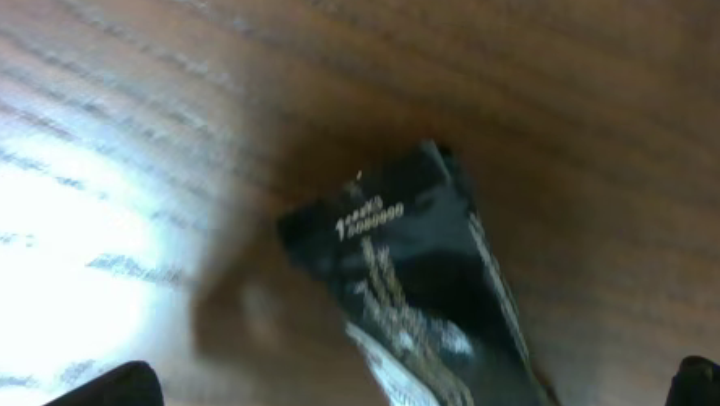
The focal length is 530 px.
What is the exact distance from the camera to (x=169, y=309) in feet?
0.360

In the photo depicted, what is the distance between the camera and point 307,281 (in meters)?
0.108

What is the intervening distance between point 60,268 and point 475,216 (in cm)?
8.1

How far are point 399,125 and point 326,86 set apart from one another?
15 millimetres

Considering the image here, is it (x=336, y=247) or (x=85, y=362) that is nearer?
(x=336, y=247)

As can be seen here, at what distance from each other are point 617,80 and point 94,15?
3.71 inches

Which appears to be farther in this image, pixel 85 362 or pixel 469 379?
pixel 85 362

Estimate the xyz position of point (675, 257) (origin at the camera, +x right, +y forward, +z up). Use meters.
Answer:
(0.068, 0.106, -0.012)

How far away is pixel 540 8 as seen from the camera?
9.3 centimetres

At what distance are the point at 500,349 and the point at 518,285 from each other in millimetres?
27

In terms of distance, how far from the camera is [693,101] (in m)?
0.097

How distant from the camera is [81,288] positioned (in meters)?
0.109

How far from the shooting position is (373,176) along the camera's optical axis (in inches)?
3.62

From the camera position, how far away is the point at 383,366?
97 millimetres

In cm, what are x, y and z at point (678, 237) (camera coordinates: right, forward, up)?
(6.8, 10.5, -0.7)

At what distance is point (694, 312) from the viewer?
11.0 centimetres

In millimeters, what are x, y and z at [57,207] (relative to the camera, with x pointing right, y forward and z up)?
(-56, 104, -1)

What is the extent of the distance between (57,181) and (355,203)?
0.056 m

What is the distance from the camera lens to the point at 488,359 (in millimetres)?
86

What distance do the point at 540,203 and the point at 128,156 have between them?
79mm
